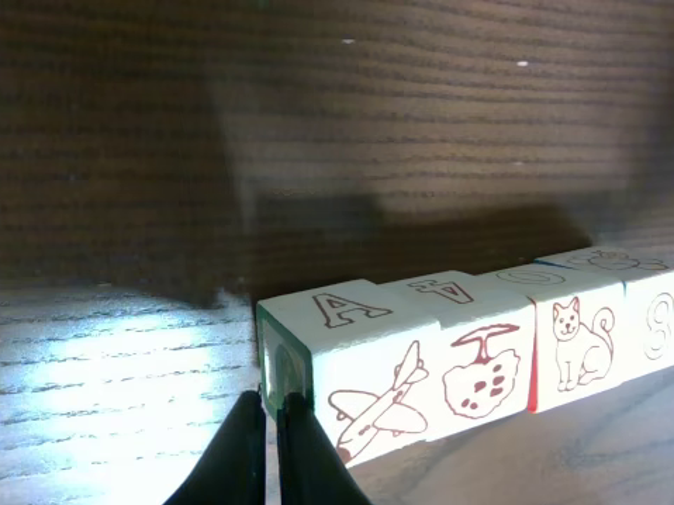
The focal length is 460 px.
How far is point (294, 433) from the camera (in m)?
0.07
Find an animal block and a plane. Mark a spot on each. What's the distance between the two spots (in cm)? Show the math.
Animal block: pixel (342, 335), depth ≈ 9.2 cm
Plane: pixel (376, 414), depth ≈ 9.5 cm
Gap across the image ≈ 1.8 cm
Depth gap = 9.5 − 9.2 = 0.3 cm
Total distance = √(gap across the image² + depth gap²) = √(1.8² + 0.3²) = 1.8 cm
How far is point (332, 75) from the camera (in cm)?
10.0
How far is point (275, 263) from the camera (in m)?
0.11
